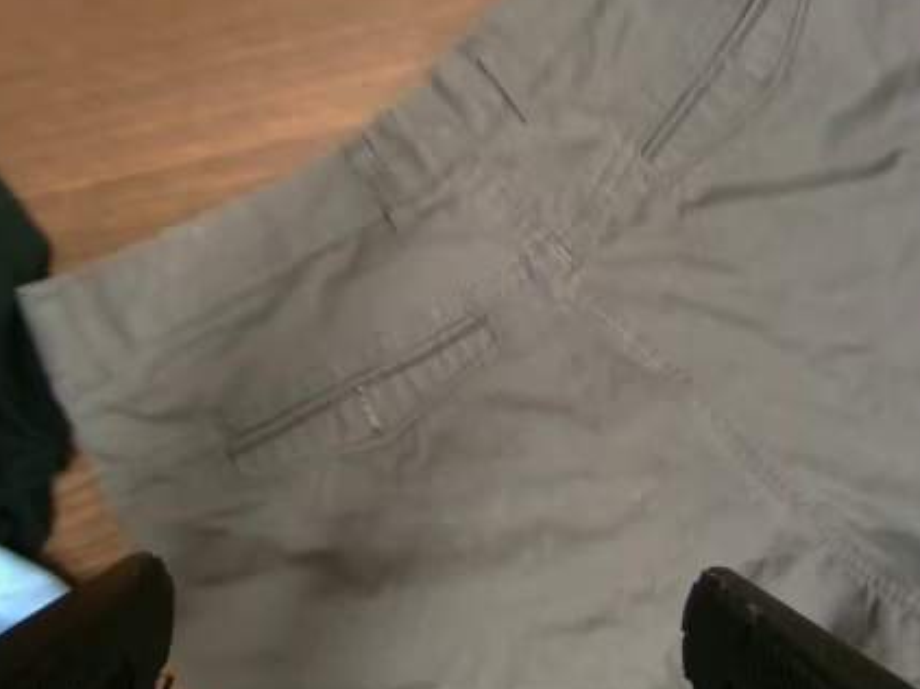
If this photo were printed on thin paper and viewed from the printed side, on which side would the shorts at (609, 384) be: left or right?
right

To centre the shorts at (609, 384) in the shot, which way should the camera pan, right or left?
right

